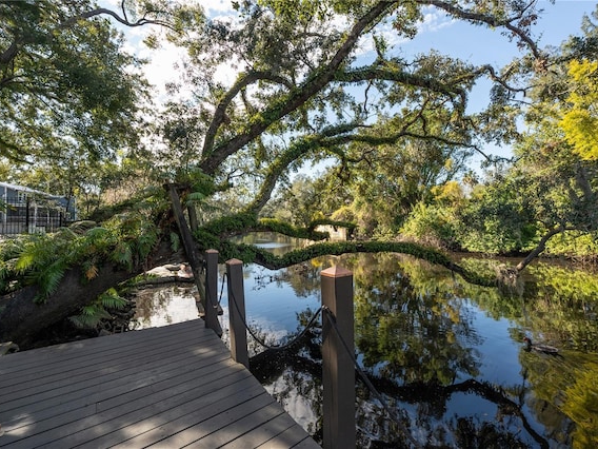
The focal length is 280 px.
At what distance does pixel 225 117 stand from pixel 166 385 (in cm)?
778

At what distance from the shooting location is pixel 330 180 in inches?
491

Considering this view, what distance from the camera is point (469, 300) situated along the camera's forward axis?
10855 millimetres

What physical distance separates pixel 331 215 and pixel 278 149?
1971 centimetres

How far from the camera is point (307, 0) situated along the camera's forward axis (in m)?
7.12

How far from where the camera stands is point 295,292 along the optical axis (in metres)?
12.6

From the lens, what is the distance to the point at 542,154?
36.4 ft

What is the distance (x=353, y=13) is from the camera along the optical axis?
25.2 feet

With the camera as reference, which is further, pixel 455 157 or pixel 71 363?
pixel 455 157

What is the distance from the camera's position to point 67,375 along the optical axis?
3276 mm

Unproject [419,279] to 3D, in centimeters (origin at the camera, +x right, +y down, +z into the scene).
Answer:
(631, 288, 1432)

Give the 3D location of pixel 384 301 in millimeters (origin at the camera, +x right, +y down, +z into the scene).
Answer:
(3408, 3053, 10878)

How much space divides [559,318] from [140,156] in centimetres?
1473

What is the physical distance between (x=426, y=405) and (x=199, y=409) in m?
4.48

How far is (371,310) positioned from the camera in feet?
32.5

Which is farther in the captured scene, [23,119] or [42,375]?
[23,119]

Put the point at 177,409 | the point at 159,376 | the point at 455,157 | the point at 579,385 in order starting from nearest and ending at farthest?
the point at 177,409 < the point at 159,376 < the point at 579,385 < the point at 455,157

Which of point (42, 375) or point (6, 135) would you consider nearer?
point (42, 375)

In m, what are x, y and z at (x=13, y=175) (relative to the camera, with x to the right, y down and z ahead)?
(-17.34, -2.98, 17.21)

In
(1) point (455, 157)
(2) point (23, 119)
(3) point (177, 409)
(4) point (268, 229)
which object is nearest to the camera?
(3) point (177, 409)

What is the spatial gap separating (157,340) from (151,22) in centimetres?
1059

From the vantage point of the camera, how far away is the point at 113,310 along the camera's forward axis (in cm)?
742

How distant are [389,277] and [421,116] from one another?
8.76m
